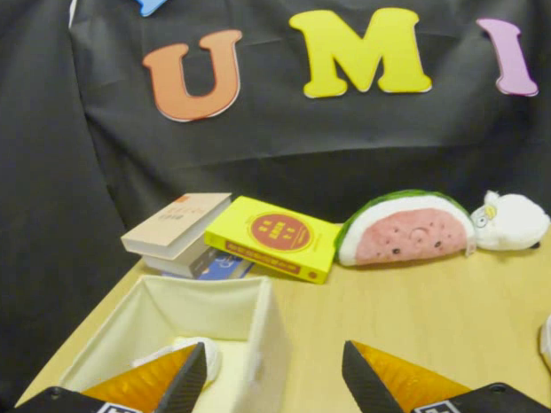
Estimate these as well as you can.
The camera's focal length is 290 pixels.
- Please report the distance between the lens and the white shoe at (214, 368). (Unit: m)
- Approx. 0.364 m.
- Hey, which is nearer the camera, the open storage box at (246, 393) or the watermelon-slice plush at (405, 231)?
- The open storage box.
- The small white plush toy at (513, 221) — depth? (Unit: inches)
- Approx. 17.9 in.
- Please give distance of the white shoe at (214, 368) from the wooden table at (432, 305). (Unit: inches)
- Approx. 14.8 in.
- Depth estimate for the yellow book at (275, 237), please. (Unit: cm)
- Approx. 57.4 cm.
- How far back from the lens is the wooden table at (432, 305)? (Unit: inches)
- Approx. 16.7 in.
